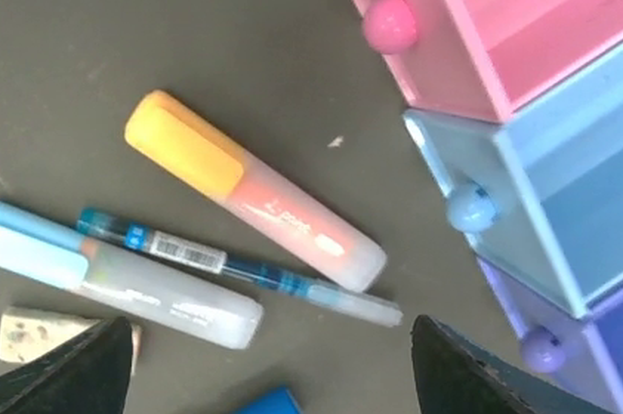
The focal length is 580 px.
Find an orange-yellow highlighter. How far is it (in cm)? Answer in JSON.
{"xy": [164, 130], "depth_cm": 21.1}
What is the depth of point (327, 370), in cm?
27.2
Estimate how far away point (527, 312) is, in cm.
24.8
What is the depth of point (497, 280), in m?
0.261
